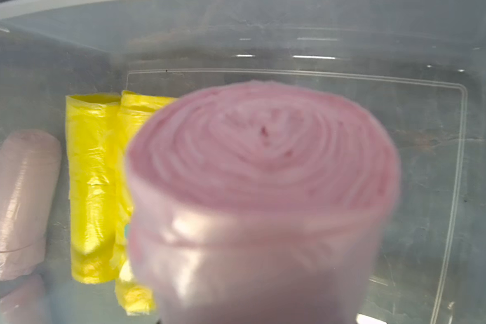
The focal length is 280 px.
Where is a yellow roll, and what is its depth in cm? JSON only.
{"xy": [92, 111], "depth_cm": 18.9}
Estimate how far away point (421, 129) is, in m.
0.154
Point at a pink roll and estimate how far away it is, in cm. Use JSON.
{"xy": [27, 166], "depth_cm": 24.5}
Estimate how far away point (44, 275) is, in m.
0.302
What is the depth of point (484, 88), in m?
0.141
